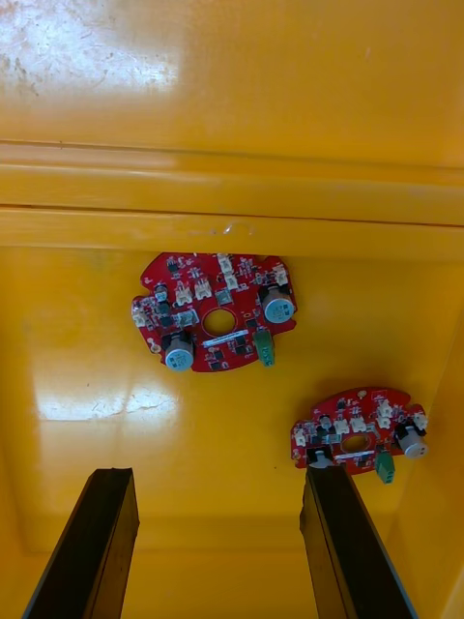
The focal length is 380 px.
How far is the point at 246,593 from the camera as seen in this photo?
0.983 ft

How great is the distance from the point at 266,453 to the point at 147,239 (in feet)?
0.639

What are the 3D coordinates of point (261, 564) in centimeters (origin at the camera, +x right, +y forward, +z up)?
(3.2, 31.2, -21.9)

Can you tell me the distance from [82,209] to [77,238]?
11 mm

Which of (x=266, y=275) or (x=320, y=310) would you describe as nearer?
(x=266, y=275)

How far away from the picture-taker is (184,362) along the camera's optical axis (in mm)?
216

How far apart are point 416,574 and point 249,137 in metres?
0.330

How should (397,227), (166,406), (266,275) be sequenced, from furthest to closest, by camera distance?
(166,406), (266,275), (397,227)

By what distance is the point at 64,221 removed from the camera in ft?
0.469

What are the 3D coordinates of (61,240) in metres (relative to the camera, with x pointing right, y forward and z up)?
(-0.062, 0.146, 0.023)

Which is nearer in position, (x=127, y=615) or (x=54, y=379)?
(x=54, y=379)

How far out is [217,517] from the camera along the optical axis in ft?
0.981

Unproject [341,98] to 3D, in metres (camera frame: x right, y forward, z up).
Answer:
(0.060, 0.189, 0.101)

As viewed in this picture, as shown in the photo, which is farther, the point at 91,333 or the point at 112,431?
the point at 112,431

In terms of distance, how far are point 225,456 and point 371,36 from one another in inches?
10.45

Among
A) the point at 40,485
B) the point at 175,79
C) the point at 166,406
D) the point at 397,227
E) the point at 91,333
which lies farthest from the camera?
the point at 40,485

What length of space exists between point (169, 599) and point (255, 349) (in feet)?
0.726

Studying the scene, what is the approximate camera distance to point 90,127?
0.615 feet

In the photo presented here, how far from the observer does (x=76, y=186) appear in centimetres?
13.9

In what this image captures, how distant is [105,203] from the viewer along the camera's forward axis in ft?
0.465

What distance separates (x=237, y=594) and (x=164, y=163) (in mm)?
324

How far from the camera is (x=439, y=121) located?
195 mm

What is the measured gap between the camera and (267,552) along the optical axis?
12.47 inches
